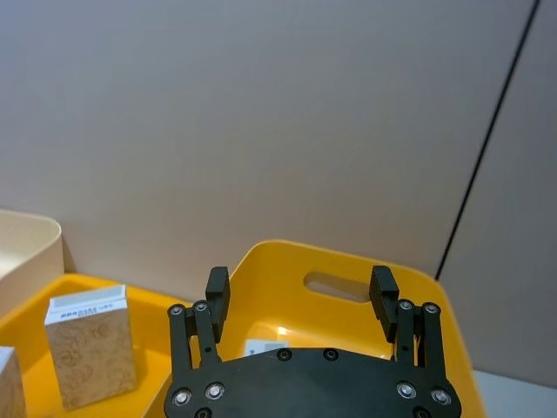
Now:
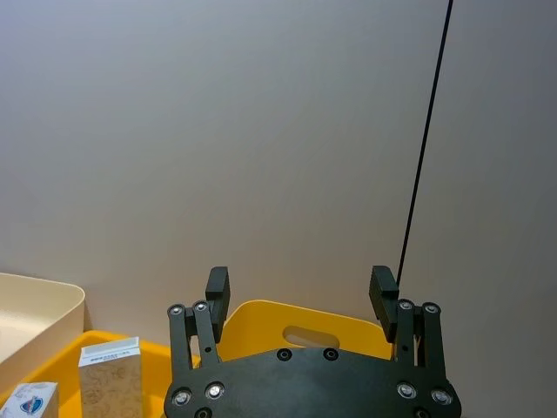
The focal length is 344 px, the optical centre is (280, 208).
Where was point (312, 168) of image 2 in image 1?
[357, 63]
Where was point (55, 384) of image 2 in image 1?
[10, 349]
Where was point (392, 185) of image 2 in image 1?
[470, 89]
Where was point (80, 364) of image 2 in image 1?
[47, 321]
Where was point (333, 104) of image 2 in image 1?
out of view
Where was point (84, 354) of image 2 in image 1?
[53, 308]
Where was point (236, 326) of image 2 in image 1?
[246, 272]
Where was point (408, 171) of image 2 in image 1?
[497, 68]
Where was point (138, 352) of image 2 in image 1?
[125, 305]
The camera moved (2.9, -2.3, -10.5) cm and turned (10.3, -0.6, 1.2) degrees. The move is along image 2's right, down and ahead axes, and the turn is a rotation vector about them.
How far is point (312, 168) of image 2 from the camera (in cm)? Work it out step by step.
Same point in image 1: (357, 63)
Lens distortion: small
Corrected for the turn = (357, 63) rotated by (-10.3, 0.6, -1.2) degrees = (354, 130)
Disparity in x = 354 − 312 = 42 px
Pixels from centre = 354 − 280 = 74 px
Depth = (focal length × move right − pixels from centre × move ahead) ÷ disparity = (344 × 2.9 − 74 × (-10.5)) ÷ 42 = (997.6 − (-777)) ÷ 42 = 1774.6 ÷ 42 = 42.3 cm
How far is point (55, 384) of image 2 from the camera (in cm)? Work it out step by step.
Same point in image 1: (10, 349)
Lens distortion: small
Corrected for the turn = (10, 349) rotated by (-10.3, 0.6, -1.2) degrees = (-7, 433)
Disparity in x = -7 − 55 = -62 px
Pixels from centre = -7 − 280 = -287 px
Depth = (focal length × move right − pixels from centre × move ahead) ÷ disparity = (344 × 2.9 − (-287) × (-10.5)) ÷ (-62) = (997.6 − 3013.5) ÷ (-62) = -2015.9 ÷ (-62) = 32.5 cm
